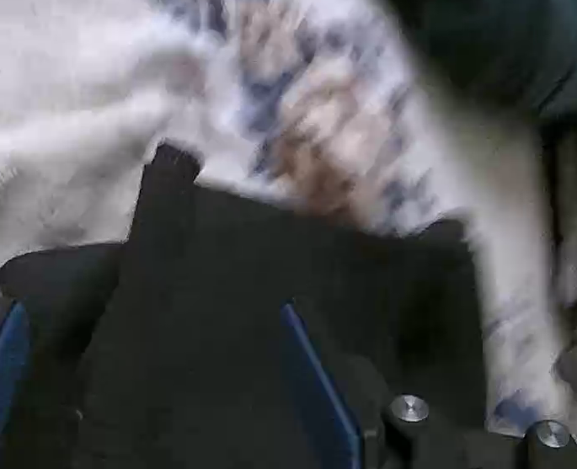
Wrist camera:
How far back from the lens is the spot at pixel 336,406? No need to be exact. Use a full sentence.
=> From where the picture was taken, the spot at pixel 336,406 is about 9 centimeters away.
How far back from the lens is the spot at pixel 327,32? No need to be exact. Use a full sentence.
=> From where the picture was taken, the spot at pixel 327,32 is about 30 centimeters away.
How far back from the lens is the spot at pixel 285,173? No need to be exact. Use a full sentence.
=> From where the picture was taken, the spot at pixel 285,173 is about 26 centimeters away.
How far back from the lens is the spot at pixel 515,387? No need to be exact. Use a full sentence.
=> From where the picture was taken, the spot at pixel 515,387 is about 46 centimeters away.
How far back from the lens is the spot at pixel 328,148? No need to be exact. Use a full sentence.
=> From where the picture was taken, the spot at pixel 328,148 is about 28 centimeters away.
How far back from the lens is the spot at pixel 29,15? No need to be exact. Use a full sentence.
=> From where the picture was taken, the spot at pixel 29,15 is about 17 centimeters away.
